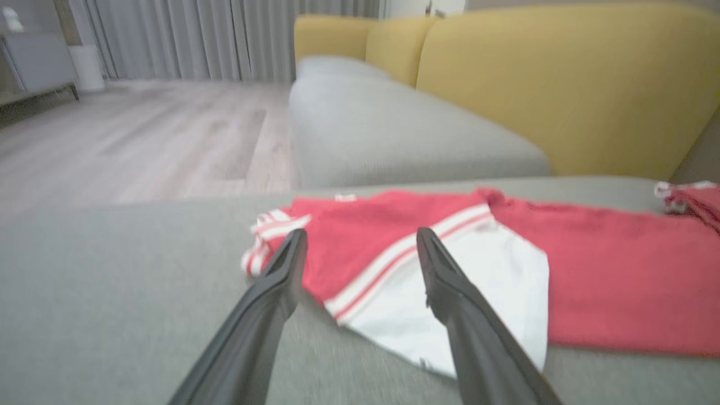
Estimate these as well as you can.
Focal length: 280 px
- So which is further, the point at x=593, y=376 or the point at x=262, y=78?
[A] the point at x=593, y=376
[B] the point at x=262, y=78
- B
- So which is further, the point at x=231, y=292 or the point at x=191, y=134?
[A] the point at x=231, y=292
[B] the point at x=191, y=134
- B
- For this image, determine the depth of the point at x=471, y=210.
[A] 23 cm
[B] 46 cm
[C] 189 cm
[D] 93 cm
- A
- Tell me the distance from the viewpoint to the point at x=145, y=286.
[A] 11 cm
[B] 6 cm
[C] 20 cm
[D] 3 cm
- C
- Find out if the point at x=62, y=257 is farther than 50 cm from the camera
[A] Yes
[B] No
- B
